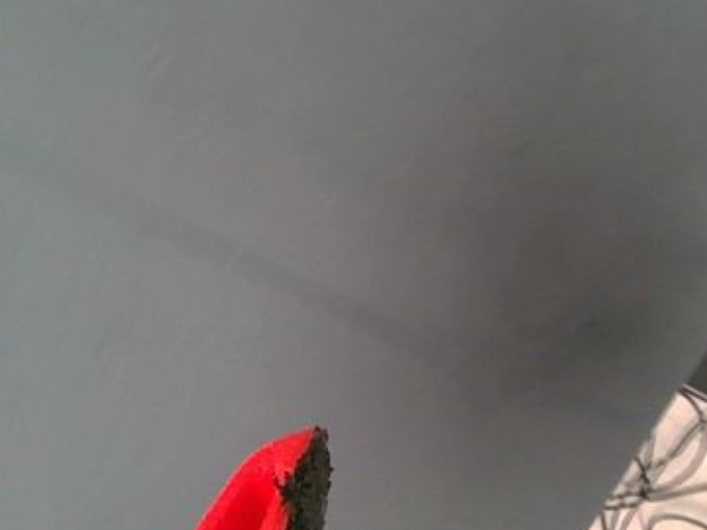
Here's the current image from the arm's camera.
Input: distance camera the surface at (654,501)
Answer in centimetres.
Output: 109.5cm
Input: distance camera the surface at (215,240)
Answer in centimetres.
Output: 23.8cm
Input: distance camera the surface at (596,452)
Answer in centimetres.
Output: 24.5cm
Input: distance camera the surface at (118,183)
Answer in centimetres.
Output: 23.7cm
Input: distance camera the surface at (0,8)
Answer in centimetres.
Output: 22.8cm
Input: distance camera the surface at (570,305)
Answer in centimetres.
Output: 23.4cm
